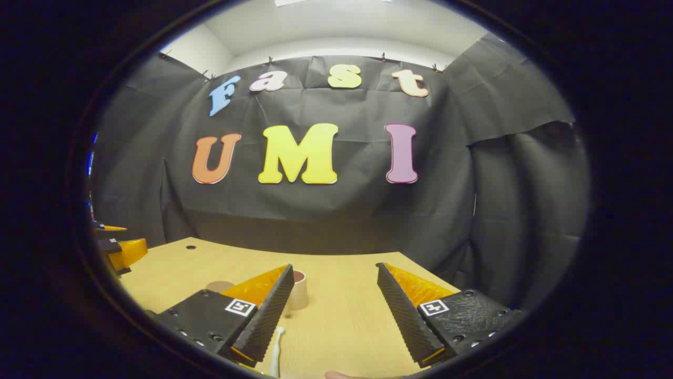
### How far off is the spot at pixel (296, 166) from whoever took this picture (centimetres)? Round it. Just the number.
68

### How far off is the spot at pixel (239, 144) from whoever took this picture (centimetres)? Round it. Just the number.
67

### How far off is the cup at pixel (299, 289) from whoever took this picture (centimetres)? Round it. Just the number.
30

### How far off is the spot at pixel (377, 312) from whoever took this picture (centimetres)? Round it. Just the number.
29

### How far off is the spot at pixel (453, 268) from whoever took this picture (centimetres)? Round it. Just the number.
71

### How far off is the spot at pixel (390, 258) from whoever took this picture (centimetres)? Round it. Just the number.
64

